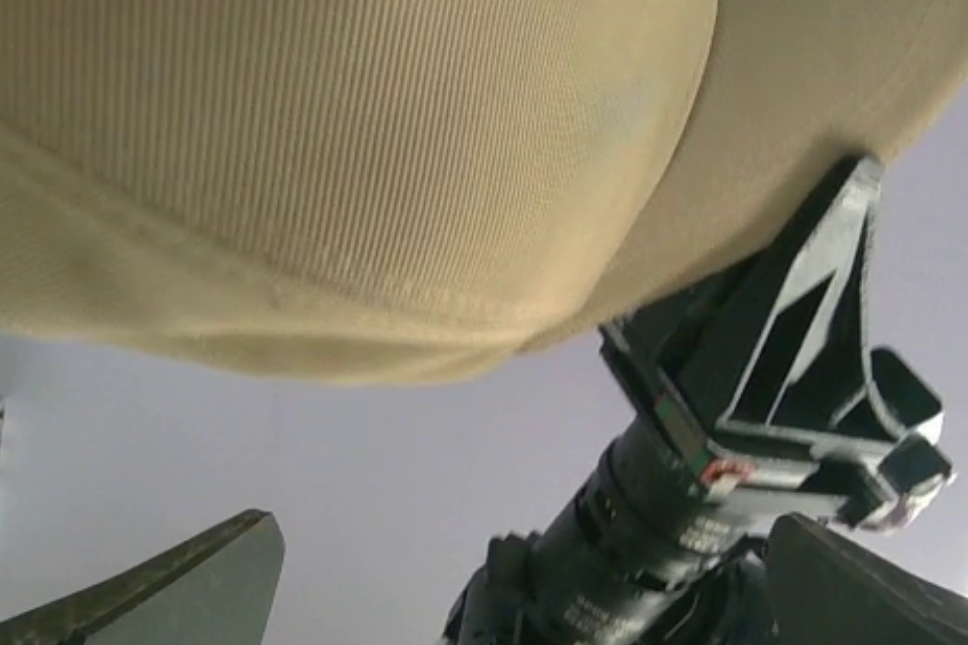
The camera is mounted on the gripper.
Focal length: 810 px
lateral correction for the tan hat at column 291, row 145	left
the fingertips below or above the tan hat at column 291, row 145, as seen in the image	below
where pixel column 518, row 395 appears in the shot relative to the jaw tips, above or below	above
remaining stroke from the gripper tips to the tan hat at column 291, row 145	19 millimetres
